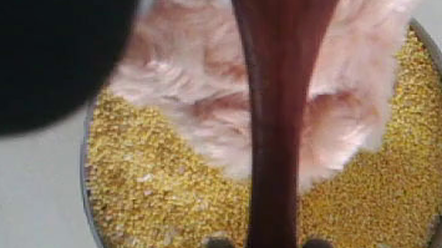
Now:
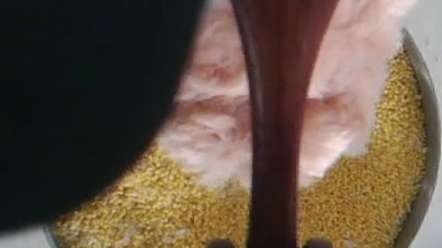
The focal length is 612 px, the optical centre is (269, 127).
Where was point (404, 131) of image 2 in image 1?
[433, 134]
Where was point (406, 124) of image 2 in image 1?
[435, 127]
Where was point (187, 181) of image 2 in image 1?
[223, 185]
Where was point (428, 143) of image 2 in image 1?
out of view
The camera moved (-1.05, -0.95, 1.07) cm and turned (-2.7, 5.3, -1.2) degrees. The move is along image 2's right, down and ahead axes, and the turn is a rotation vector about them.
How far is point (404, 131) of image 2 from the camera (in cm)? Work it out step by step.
In image 1: (433, 134)
Lens distortion: small
Without the rotation = (433, 134) rotated by (2.7, -5.3, 1.2) degrees = (374, 108)
Shift in x = 374 - 404 = -30 px
Pixels from centre = 374 - 269 = 105 px
Depth = (focal length × move right - pixels from centre × move ahead) / shift = (612 × (-1.05) - 105 × 1.07) / (-30) = (-642.6 - 112.35) / (-30) = -754.95 / (-30) = 25.2 cm
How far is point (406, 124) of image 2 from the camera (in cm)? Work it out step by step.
In image 1: (435, 127)
Lens distortion: small
Without the rotation = (435, 127) rotated by (2.7, -5.3, 1.2) degrees = (376, 101)
Shift in x = 376 - 406 = -30 px
Pixels from centre = 376 - 269 = 107 px
Depth = (focal length × move right - pixels from centre × move ahead) / shift = (612 × (-1.05) - 107 × 1.07) / (-30) = (-642.6 - 114.49) / (-30) = -757.09 / (-30) = 25.2 cm
